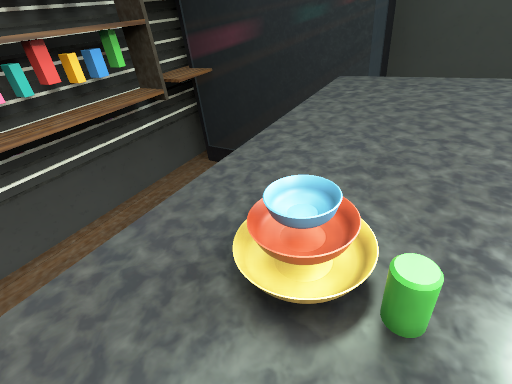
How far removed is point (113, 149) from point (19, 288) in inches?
43.95

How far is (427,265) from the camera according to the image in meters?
0.358

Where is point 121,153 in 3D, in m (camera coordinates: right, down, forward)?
(-1.113, -0.319, 2.410)

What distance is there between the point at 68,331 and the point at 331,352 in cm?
39.6

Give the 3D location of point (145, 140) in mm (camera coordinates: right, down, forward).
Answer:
(-980, -457, 2581)

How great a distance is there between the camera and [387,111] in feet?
3.679

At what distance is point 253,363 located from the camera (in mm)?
383

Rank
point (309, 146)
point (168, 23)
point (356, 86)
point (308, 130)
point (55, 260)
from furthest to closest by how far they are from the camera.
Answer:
point (168, 23)
point (55, 260)
point (356, 86)
point (308, 130)
point (309, 146)

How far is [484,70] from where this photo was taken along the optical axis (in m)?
2.111

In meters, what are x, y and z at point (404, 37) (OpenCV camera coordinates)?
(1.153, -1.199, 2.260)

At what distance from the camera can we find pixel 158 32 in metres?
2.432

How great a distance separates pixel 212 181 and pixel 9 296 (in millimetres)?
1782

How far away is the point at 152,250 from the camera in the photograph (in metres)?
0.589

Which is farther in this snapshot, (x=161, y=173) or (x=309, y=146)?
(x=161, y=173)

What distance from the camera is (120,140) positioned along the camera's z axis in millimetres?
2377

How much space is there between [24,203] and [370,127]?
6.965 feet

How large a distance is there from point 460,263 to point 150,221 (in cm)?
61.6

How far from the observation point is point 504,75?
6.784ft

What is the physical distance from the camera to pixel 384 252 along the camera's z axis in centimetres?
52.2

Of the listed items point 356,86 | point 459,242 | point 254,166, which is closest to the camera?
point 459,242

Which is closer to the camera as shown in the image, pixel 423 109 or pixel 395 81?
pixel 423 109

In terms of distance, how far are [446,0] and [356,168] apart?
6.796 ft

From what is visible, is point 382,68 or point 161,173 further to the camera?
point 161,173
